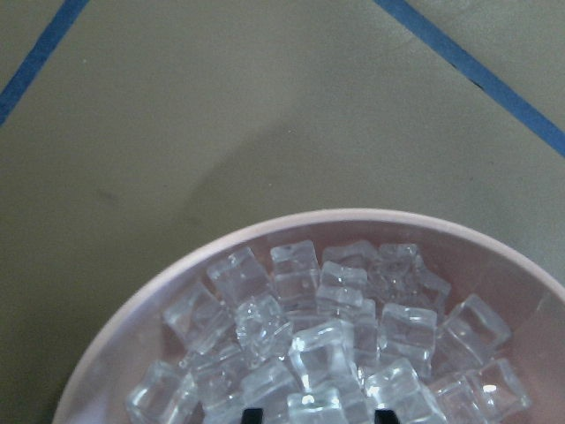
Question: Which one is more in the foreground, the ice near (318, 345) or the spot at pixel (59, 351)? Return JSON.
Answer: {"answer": "ice near (318, 345)"}

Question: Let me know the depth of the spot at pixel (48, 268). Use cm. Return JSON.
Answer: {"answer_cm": 22.2}

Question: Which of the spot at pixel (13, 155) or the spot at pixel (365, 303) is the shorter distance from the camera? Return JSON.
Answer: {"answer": "spot at pixel (365, 303)"}

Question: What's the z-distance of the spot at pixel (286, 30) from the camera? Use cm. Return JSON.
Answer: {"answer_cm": 21.4}

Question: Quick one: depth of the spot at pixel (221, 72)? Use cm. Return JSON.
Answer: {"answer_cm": 21.5}

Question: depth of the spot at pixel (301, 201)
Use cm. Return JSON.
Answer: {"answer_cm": 22.3}

